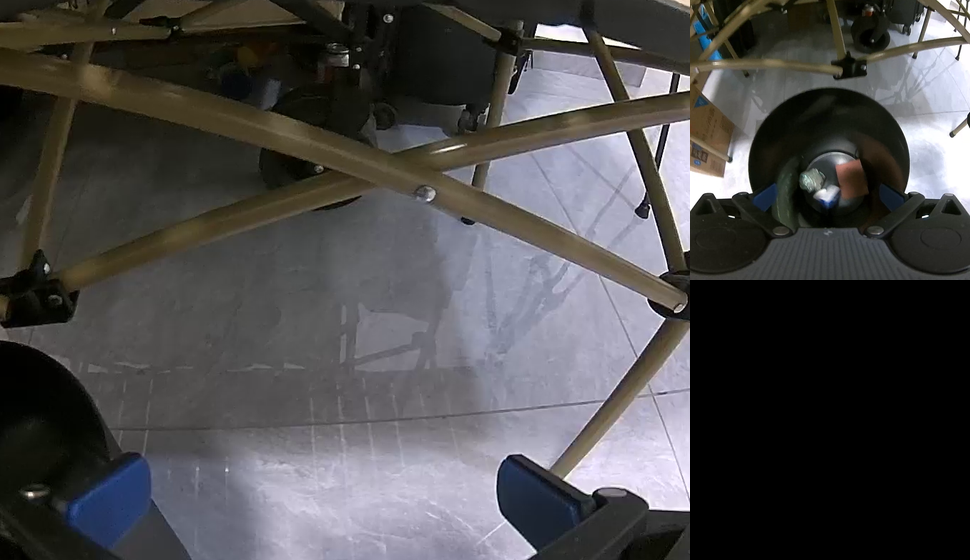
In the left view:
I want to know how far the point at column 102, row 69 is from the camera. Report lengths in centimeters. Looks like 16.4cm.
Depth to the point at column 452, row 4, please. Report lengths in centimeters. Roughly 8.5cm.
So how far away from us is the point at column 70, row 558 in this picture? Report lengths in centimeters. Maybe 6.1cm.
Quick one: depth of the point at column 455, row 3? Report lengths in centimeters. Maybe 8.4cm.
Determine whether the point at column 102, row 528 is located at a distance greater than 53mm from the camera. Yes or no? yes
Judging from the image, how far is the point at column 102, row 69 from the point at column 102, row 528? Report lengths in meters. About 0.150m.
